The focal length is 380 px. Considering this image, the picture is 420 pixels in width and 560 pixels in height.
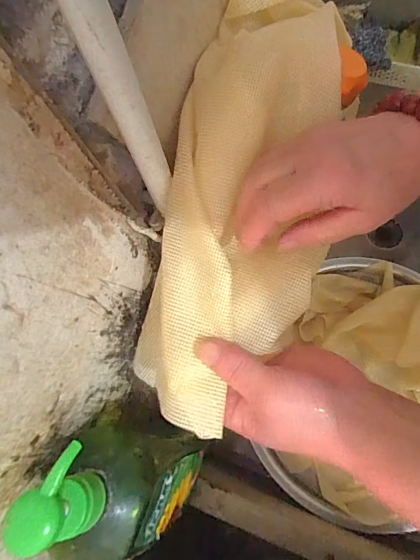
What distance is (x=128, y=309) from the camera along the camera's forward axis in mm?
339

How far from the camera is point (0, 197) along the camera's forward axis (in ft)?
0.598

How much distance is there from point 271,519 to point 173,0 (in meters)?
0.525

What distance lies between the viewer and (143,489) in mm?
306

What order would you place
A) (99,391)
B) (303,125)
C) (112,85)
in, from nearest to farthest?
(112,85) → (303,125) → (99,391)

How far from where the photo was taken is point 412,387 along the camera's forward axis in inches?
21.53

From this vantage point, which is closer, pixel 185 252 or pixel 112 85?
pixel 112 85

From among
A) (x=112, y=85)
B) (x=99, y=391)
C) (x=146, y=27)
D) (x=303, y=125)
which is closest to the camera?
(x=112, y=85)

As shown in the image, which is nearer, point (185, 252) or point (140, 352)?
point (185, 252)

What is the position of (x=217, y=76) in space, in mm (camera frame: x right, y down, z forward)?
(6, -152, 265)

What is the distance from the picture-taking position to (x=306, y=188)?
0.204 metres

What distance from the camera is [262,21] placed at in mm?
296

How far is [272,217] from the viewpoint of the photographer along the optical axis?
0.698 feet

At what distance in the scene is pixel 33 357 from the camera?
250 millimetres

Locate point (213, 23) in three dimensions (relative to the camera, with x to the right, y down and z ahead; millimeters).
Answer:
(4, -211, 289)

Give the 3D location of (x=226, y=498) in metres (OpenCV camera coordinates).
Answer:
(0.024, 0.257, 0.480)

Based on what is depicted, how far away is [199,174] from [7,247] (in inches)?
4.85

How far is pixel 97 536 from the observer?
0.290 m

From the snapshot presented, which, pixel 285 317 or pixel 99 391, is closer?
pixel 285 317

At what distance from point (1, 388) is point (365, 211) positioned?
0.764 feet

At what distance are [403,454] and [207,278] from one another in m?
0.158

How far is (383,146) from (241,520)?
44.6cm

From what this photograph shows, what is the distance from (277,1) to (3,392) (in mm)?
344
